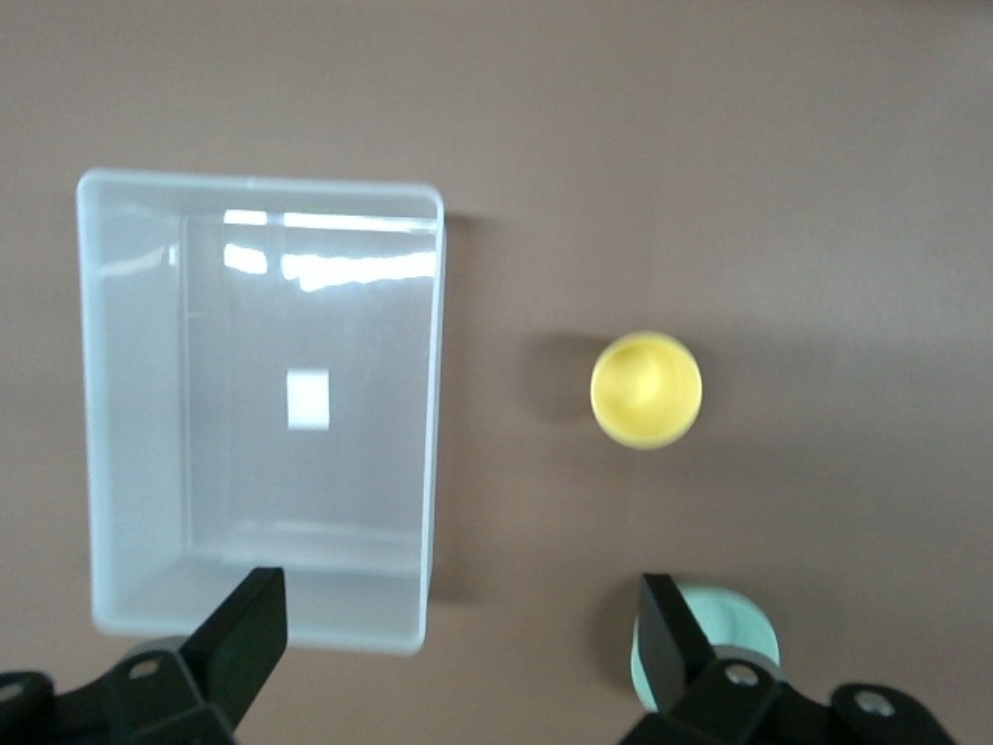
[request] Does the bowl at pixel (745, 629) sit left of your fingertips?
[reply] Nope.
[request] Which direction in the image, down or up, should the bowl at pixel (745, 629) be moved toward the cup?
[reply] up
[request] Which way, right or left, must a person slide the cup in this image to put it in line with the gripper?
[reply] left
[request] Would the fingertips end up beyond the cup if the gripper moved forward exactly 0.72 m?
[reply] Yep.
